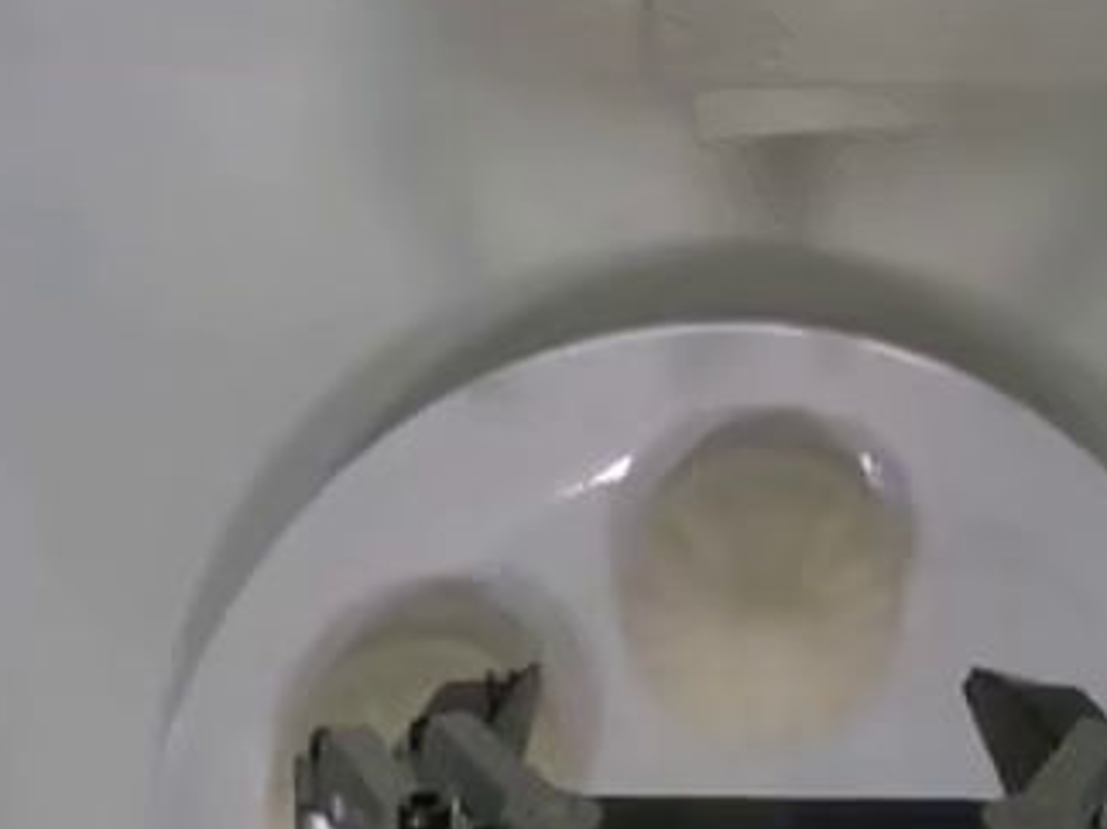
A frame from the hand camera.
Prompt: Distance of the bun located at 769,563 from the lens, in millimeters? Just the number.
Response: 318

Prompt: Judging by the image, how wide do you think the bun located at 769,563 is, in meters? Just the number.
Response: 0.09

